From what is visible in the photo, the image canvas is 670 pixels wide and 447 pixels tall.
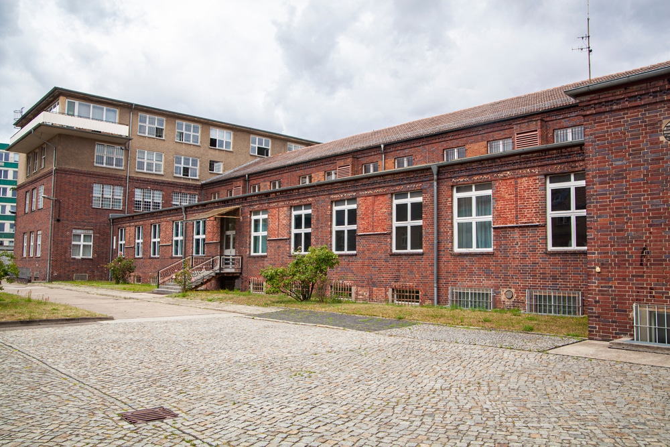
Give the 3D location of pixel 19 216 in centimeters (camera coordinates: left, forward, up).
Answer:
(2708, 4228, 58)

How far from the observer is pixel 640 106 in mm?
9242

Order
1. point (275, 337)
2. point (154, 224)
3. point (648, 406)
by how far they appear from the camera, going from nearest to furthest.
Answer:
point (648, 406) < point (275, 337) < point (154, 224)

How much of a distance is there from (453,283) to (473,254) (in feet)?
3.73

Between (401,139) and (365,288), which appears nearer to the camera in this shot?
(365,288)

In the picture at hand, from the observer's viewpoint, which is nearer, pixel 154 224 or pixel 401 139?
pixel 401 139

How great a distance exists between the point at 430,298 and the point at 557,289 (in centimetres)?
403

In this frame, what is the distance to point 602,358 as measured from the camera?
7.70m

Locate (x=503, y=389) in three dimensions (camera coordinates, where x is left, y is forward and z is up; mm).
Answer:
(-2041, 5961, -2013)

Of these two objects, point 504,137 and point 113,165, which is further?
point 113,165

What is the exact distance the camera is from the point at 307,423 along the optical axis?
477 cm

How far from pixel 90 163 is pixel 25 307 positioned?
25.0 metres

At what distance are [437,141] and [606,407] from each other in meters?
19.9

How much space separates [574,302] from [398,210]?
6.74 m

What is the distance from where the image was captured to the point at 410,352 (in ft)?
27.5

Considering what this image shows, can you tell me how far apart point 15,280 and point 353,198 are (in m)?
31.8

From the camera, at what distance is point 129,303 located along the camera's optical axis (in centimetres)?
1812

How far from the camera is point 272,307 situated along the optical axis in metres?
16.1

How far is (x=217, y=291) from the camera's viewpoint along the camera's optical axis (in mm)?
23500

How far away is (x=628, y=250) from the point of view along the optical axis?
9078 mm

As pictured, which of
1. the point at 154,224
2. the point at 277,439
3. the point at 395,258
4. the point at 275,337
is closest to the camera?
the point at 277,439

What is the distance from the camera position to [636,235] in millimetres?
9023

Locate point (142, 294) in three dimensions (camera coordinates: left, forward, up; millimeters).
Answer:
(9088, 23219, -3351)
